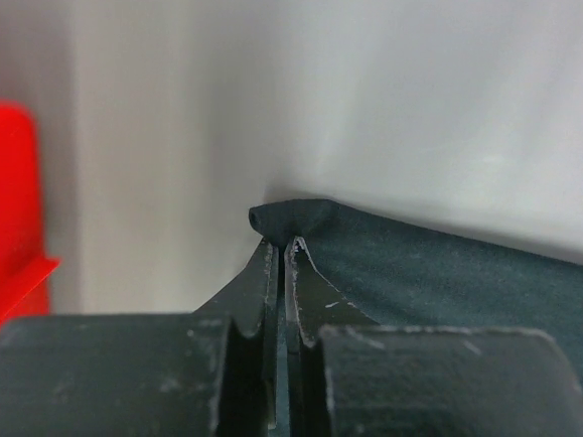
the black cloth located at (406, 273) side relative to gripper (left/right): right
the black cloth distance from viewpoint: 14.4 cm
